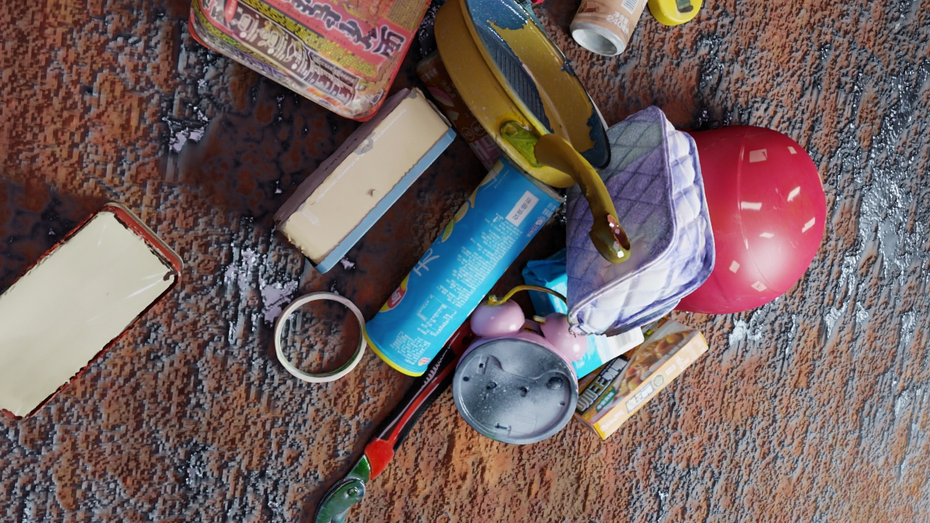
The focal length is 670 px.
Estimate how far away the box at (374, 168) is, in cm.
58.0
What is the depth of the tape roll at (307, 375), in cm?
62.7
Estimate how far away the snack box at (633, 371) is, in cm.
71.4
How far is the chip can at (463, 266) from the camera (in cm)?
60.3
